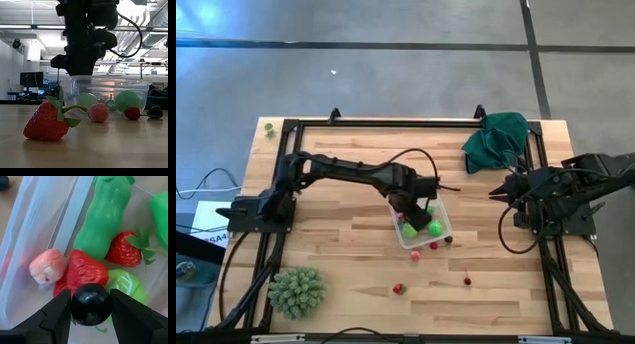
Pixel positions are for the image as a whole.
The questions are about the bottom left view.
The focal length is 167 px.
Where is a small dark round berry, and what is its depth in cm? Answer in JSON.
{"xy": [91, 304], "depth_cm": 9.2}
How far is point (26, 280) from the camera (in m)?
0.162
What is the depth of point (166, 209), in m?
0.131
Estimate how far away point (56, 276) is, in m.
0.133
